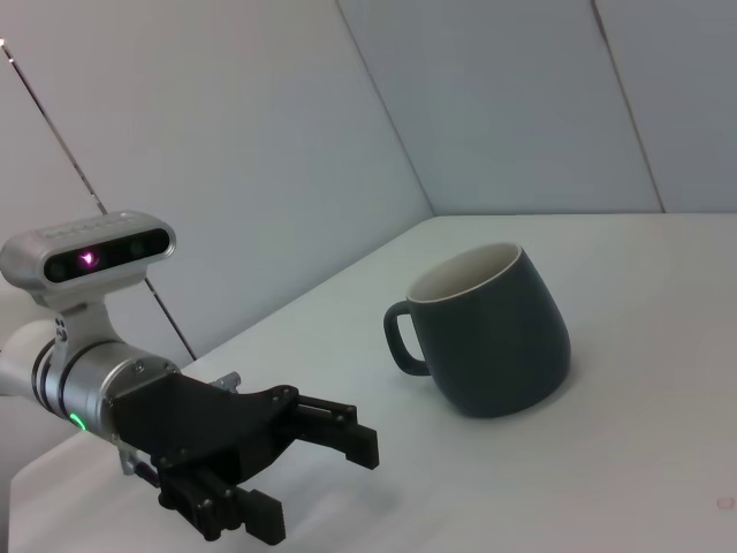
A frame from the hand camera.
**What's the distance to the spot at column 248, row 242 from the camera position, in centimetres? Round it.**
85 centimetres

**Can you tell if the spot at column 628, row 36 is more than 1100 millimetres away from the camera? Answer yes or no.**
no

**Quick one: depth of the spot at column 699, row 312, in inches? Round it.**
18 inches

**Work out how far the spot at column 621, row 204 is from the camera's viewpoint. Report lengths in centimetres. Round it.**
65 centimetres

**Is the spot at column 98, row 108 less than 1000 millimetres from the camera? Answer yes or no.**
yes

